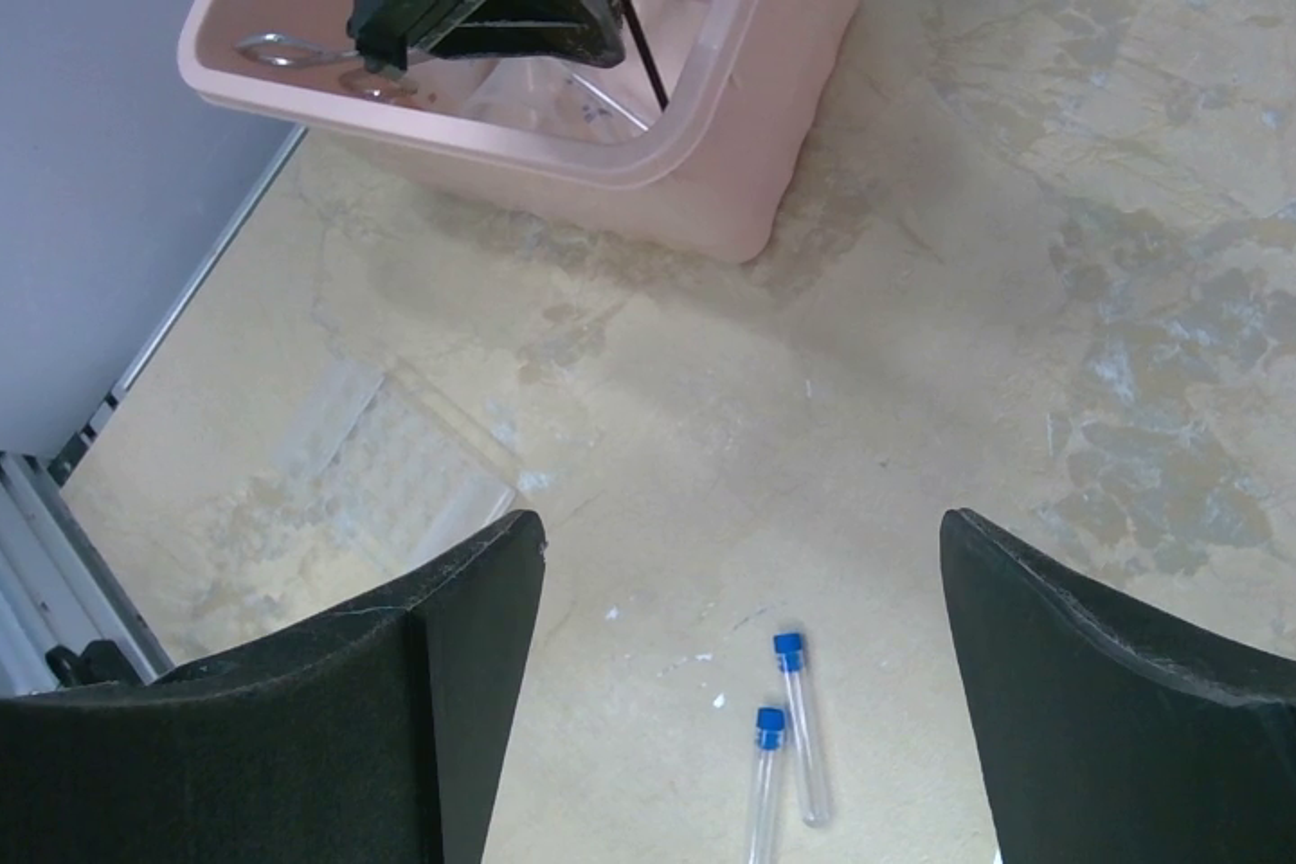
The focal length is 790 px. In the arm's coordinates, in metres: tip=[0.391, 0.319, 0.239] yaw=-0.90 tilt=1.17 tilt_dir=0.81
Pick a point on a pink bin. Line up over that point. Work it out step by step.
Pink bin: pixel (641, 171)
Spot straight below the gripper: (906, 595)
Gap right in the image ≈ -0.062 m
Gap up in the image ≈ 0.137 m
Image right, in the arm's axes = (cos(yaw), sin(yaw)) = (cos(-0.90), sin(-0.90)) = (0.622, -0.783)
Image up, in the arm's axes = (-sin(yaw), cos(yaw)) = (0.783, 0.622)
Move = gap right × image right + gap up × image up = -0.062 × (0.622, -0.783) + 0.137 × (0.783, 0.622) = (0.069, 0.134) m
Goal = tip + move = (0.391, 0.319) + (0.069, 0.134) = (0.460, 0.453) m
Distance to move = √(0.069² + 0.134²) = 0.151 m
Already lined up (within 0.02 m)? 0.151 ≥ 0.02, so no
